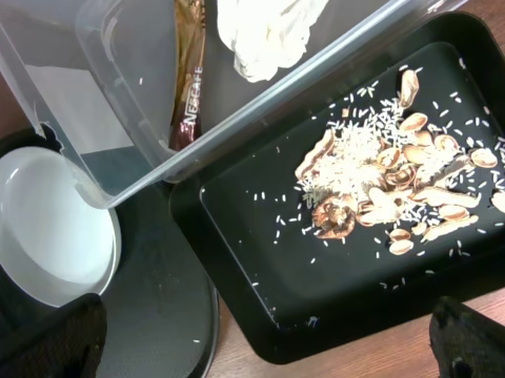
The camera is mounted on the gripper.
[request] Along the gripper's pointing direction, would the black rectangular tray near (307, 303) lie beyond a 90mm advance? Reply YES or NO.
[reply] YES
[request] Left/right offset of the black rectangular tray with respect to the end effector (millimeters)?
[reply] right 39mm
